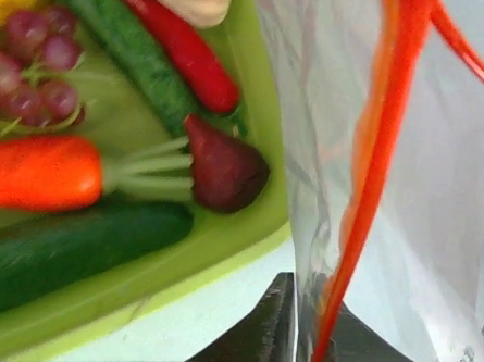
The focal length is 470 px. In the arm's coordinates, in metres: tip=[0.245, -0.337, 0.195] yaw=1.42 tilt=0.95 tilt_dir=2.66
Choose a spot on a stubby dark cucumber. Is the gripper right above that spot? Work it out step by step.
Stubby dark cucumber: pixel (28, 258)
Where the gripper would land: (217, 262)
Offset right in the image ≈ -0.092 m
Offset up in the image ≈ 0.003 m
Image right, in the arm's axes = (cos(yaw), sin(yaw)) = (cos(1.42), sin(1.42)) = (0.150, 0.989)
Image up, in the arm's axes = (-sin(yaw), cos(yaw)) = (-0.989, 0.150)
Move = offset right × image right + offset up × image up = -0.092 × (0.150, 0.989) + 0.003 × (-0.989, 0.150) = (-0.017, -0.091) m
Goal = tip + move = (0.245, -0.337) + (-0.017, -0.091) = (0.228, -0.428) m
Distance to move = √((-0.017)² + (-0.091)²) = 0.093 m
Lined up (within 0.02 m)? 0.093 ≥ 0.02, so no
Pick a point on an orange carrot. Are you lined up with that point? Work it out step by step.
Orange carrot: pixel (35, 173)
Where the gripper would land: (217, 262)
Offset right in the image ≈ -0.088 m
Offset up in the image ≈ 0.047 m
Image right, in the arm's axes = (cos(yaw), sin(yaw)) = (cos(1.42), sin(1.42)) = (0.150, 0.989)
Image up, in the arm's axes = (-sin(yaw), cos(yaw)) = (-0.989, 0.150)
Move = offset right × image right + offset up × image up = -0.088 × (0.150, 0.989) + 0.047 × (-0.989, 0.150) = (-0.060, -0.080) m
Goal = tip + move = (0.245, -0.337) + (-0.060, -0.080) = (0.185, -0.417) m
Distance to move = √((-0.060)² + (-0.080)²) = 0.100 m
Lined up (within 0.02 m)? 0.100 ≥ 0.02, so no
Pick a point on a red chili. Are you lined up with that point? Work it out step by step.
Red chili: pixel (188, 51)
Where the gripper would land: (217, 262)
Offset right in the image ≈ -0.007 m
Offset up in the image ≈ 0.126 m
Image right, in the arm's axes = (cos(yaw), sin(yaw)) = (cos(1.42), sin(1.42)) = (0.150, 0.989)
Image up, in the arm's axes = (-sin(yaw), cos(yaw)) = (-0.989, 0.150)
Move = offset right × image right + offset up × image up = -0.007 × (0.150, 0.989) + 0.126 × (-0.989, 0.150) = (-0.126, 0.012) m
Goal = tip + move = (0.245, -0.337) + (-0.126, 0.012) = (0.119, -0.325) m
Distance to move = √((-0.126)² + 0.012²) = 0.127 m
Lined up (within 0.02 m)? 0.127 ≥ 0.02, so no
